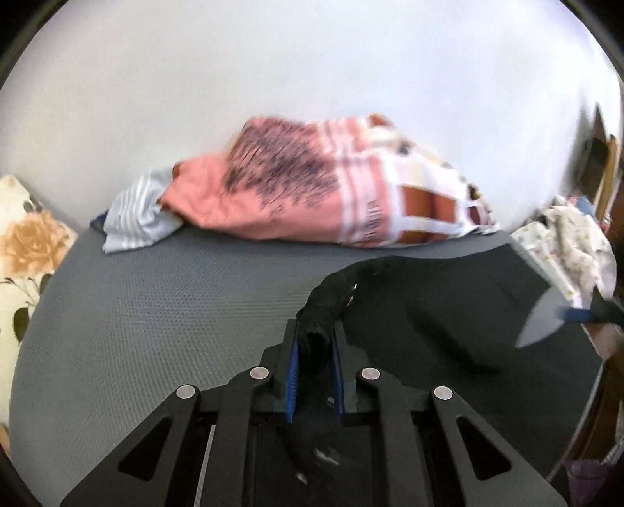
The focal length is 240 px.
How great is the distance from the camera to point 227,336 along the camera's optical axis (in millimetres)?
238

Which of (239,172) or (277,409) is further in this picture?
(239,172)

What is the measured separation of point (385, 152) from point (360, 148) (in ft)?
0.164

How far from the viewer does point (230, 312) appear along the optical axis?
0.263m

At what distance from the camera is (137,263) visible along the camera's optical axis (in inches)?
11.39

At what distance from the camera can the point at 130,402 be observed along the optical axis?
15.0 centimetres

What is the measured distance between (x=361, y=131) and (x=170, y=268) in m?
0.402

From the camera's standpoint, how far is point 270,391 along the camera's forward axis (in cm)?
6.9

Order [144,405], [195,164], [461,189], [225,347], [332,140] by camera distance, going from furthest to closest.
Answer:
[461,189] → [332,140] → [195,164] → [225,347] → [144,405]

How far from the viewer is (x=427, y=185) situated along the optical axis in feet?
1.266

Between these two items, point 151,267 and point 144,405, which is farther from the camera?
point 151,267

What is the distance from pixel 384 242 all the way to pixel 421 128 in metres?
0.331

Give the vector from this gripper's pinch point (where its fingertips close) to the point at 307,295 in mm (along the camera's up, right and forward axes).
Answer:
(-6, -8, 174)

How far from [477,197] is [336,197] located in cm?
53.6

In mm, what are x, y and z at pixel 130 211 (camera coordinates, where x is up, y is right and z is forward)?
(84, -294, 296)

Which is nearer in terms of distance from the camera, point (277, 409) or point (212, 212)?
point (277, 409)

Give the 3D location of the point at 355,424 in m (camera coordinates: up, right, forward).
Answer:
(-0.049, 0.013, 0.061)

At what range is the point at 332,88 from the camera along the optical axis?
0.377 m

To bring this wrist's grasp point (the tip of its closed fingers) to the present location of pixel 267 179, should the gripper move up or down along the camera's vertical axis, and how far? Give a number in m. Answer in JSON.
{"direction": "up", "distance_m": 0.158}

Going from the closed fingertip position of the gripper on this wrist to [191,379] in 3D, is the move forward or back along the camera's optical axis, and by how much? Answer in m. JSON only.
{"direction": "forward", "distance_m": 0.061}

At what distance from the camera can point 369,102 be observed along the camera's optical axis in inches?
16.13

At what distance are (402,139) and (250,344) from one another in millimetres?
511

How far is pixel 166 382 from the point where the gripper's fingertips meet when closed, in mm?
173

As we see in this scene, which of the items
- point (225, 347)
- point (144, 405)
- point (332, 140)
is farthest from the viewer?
point (332, 140)

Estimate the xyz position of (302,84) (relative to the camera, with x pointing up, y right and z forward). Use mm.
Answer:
(339, -20, 361)

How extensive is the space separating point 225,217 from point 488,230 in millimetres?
672

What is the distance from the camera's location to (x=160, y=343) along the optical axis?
8.30 inches
